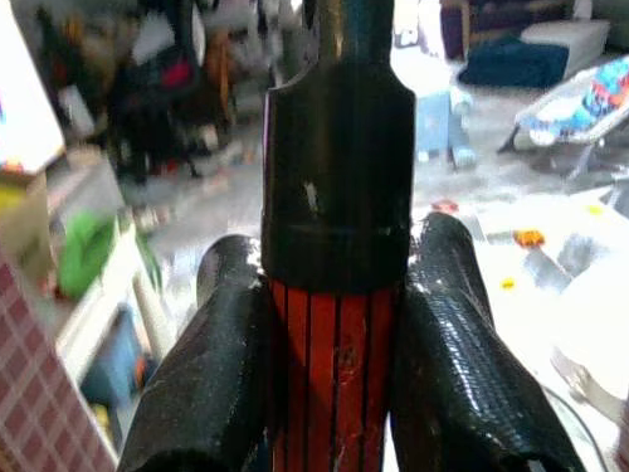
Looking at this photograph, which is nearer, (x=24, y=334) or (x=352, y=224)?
(x=352, y=224)

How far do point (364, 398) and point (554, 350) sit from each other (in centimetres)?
113.8

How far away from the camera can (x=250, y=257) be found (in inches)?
3.41

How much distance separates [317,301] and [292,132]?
0.078 ft

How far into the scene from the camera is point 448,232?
8.9 cm

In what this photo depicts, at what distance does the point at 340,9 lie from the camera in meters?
0.064

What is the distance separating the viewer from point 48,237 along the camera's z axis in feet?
3.702

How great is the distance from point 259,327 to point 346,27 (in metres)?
0.041

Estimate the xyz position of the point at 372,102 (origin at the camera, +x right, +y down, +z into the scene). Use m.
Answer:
(0.007, -0.017, 0.065)

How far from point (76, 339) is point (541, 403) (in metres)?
0.912

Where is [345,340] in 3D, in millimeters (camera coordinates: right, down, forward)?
(4, 15, 75)

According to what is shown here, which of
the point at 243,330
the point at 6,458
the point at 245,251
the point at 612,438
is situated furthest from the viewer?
the point at 612,438

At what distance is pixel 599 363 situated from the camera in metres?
0.998

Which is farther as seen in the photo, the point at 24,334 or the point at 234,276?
the point at 24,334

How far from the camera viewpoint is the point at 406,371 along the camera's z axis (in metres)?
0.072

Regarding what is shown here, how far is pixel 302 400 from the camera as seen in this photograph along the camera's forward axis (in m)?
0.080

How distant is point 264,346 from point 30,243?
1157mm

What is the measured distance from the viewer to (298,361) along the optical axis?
7.8cm

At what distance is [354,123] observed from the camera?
66 mm

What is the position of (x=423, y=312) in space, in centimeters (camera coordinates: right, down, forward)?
(1.5, 1.1, 7.1)

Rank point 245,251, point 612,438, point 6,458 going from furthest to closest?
point 612,438 > point 6,458 > point 245,251

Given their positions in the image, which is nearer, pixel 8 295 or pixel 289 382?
pixel 289 382
